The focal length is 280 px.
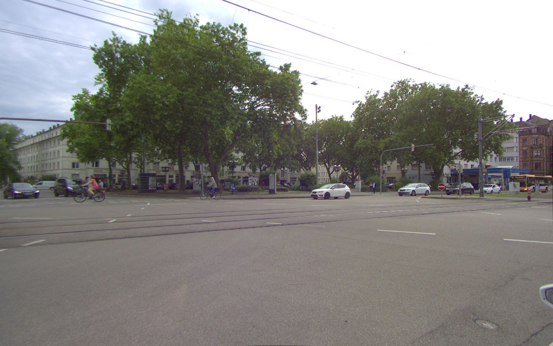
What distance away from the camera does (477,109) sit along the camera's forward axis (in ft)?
162

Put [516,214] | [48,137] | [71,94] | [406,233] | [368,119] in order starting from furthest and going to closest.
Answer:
[48,137], [368,119], [71,94], [516,214], [406,233]

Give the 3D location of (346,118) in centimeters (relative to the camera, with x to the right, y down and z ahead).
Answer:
(1864, -1487, 7836)

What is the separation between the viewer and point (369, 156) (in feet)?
205

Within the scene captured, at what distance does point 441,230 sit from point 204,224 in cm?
678

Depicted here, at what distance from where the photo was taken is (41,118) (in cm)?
1960

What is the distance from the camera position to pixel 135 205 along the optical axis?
14876 mm

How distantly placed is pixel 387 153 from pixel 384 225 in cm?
4877

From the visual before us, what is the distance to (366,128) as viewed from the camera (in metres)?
65.1

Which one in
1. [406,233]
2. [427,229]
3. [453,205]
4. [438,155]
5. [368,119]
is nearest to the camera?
[406,233]

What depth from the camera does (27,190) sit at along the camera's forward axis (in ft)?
86.5

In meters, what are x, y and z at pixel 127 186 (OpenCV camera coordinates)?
(-26.22, 2.00, 49.31)

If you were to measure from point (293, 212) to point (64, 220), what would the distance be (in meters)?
7.89

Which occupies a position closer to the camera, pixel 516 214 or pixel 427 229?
pixel 427 229

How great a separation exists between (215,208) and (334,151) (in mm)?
59789

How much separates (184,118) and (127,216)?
68.7 feet

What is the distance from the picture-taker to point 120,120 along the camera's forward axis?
3351 cm

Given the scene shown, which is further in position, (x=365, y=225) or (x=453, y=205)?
(x=453, y=205)

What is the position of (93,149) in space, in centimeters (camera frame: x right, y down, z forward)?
(-3319, -448, 5089)

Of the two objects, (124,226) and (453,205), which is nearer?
(124,226)

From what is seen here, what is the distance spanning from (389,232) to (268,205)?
27.3 feet

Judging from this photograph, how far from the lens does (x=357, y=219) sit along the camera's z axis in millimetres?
9616

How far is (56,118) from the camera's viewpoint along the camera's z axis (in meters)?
20.0
